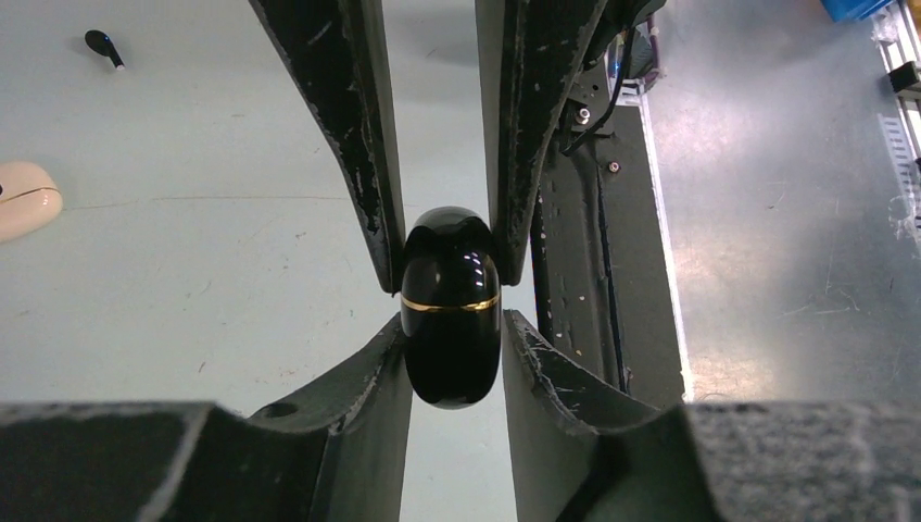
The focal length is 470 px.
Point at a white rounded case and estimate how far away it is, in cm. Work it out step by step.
Pixel: (24, 198)
Edge pixels: (31, 162), (31, 232)
Span in pixels = 232 − 162 = 70 px
Physical span ≈ 4.4 cm
Depth = focal length × physical span ÷ span in pixels = 470 × 4.4 ÷ 70 = 29.5 cm
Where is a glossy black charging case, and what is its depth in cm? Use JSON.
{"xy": [451, 315], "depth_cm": 9.7}
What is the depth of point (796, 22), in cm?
56.8
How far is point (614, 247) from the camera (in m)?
0.410
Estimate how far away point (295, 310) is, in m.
0.330
